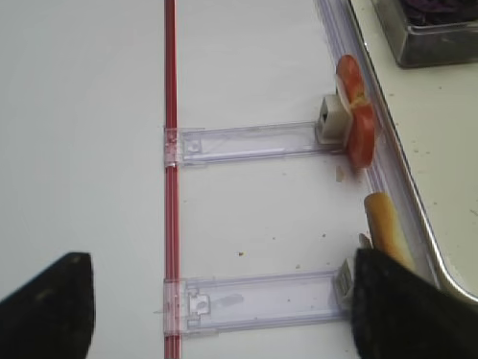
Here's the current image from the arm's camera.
Input: Tell me the actual length of the tomato slice at x=360, y=143. Report lengths in inches.
Output: 1.8 inches
Input: Please estimate how far the tomato slice at x=360, y=143 lies from the red strip at x=173, y=242. Report lengths in inches.
Output: 6.2 inches
